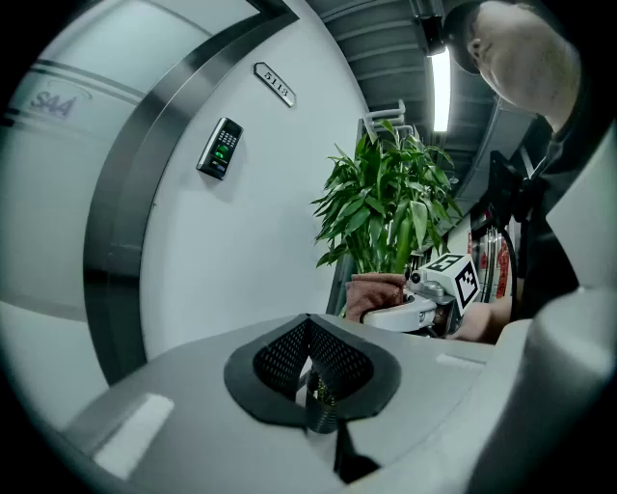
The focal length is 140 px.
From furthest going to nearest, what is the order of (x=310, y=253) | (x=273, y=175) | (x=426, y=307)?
(x=310, y=253)
(x=273, y=175)
(x=426, y=307)

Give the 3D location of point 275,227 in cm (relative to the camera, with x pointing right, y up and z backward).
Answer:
(-13.6, 7.6, -57.6)

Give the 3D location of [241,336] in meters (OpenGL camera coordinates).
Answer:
(-0.039, -0.052, -0.072)

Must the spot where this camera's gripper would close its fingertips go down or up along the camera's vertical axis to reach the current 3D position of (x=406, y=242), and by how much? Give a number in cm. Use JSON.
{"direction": "up", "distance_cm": 6.4}

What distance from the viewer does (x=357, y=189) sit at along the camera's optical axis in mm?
517

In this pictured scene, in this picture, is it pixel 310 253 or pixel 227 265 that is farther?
pixel 310 253

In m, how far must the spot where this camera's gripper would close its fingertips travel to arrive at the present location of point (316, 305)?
0.90

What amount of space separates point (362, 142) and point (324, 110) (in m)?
0.42

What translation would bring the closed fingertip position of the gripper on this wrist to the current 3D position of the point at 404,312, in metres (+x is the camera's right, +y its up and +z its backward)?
(0.114, -0.031, -0.047)

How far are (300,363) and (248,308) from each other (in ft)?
1.68

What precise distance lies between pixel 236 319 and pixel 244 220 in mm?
370

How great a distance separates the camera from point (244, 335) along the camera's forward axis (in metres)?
0.07

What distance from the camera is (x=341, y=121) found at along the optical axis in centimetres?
87.4

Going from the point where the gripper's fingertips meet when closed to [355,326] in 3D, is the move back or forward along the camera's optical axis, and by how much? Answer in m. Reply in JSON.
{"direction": "back", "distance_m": 0.024}

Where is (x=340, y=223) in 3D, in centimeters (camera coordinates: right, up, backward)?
(11.0, 7.8, -49.1)

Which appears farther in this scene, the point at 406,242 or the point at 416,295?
the point at 406,242

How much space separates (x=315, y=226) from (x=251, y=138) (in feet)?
1.70

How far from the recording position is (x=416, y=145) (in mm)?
434

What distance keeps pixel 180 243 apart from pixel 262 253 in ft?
0.93

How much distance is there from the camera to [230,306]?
461 mm

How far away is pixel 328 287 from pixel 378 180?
2.541ft

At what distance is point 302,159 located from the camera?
635mm

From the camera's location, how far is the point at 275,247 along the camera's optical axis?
59.1cm

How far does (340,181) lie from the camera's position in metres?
0.67

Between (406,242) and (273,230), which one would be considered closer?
(406,242)

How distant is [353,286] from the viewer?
0.18m

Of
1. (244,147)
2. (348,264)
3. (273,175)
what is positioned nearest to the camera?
(244,147)
